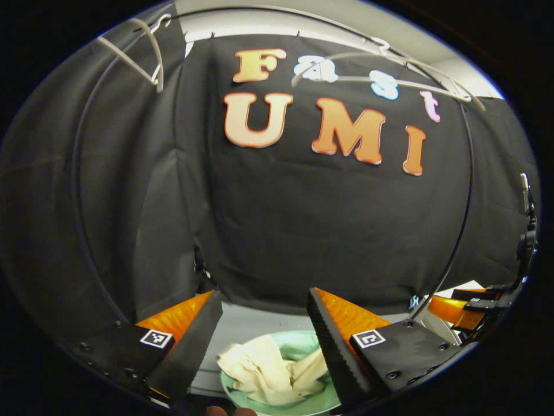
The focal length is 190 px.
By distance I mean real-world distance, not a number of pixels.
Compute the norm of the vector from pixel (154, 249) to pixel (403, 155). Use a full sentence.
The 3D distance between pixel (154, 249) and pixel (403, 155) comes to 1245 millimeters.
Compute the norm of the vector from pixel (284, 210) to pixel (221, 109). Use a full sentence.
The 3D distance between pixel (284, 210) and pixel (221, 109) comes to 626 millimeters.
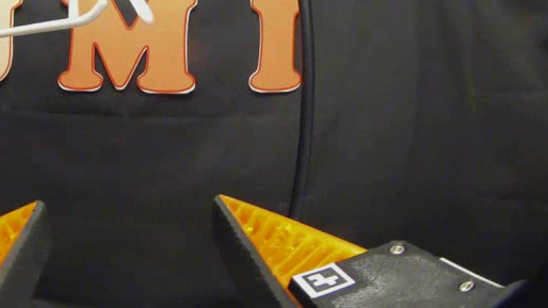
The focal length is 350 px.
Compute the norm of the vector from pixel (372, 176) to pixel (357, 286). Use a full sentence.
The 3D distance between pixel (372, 176) and pixel (357, 286) comes to 930 millimeters.
Compute the norm of the vector from pixel (384, 193) to pixel (357, 216). Use a full sentence.
The 3D distance between pixel (384, 193) and pixel (357, 216) comes to 116 millimeters.
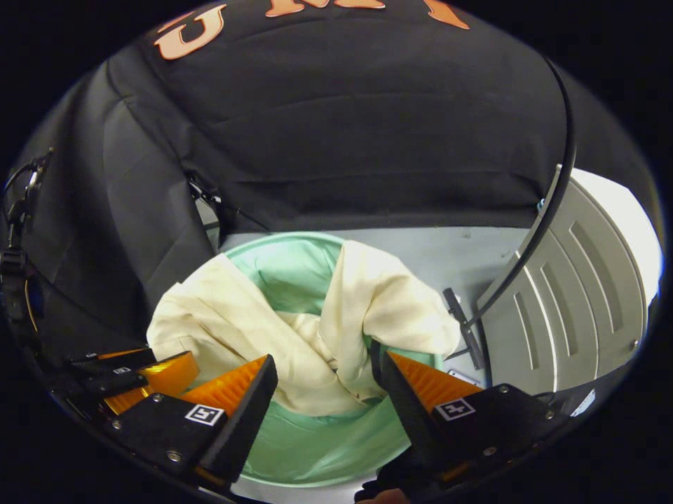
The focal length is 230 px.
Compute the norm of the vector from pixel (493, 230) to pixel (360, 219). Use a full sentence.
The 3D distance between pixel (493, 230) and pixel (360, 219) comes to 725 millimeters.
Compute the norm of the vector from pixel (285, 196) to pixel (163, 366). Use a full sentence.
The 3D distance between pixel (285, 196) and pixel (163, 366) comes to 958 millimeters.
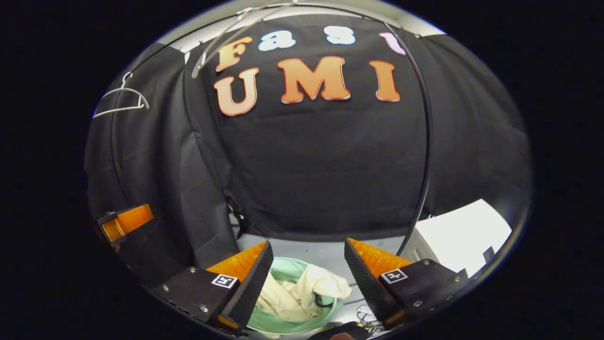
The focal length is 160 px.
Compute the norm of the vector from pixel (234, 194) to pixel (287, 191). Use a full sentence.
The 3D distance between pixel (234, 194) and pixel (287, 191) comes to 471 millimeters.
Compute the norm of the vector from pixel (230, 188) to pixel (352, 263). Use a full sentence.
The 3D distance between pixel (230, 188) and pixel (352, 263) comes to 1200 millimeters.
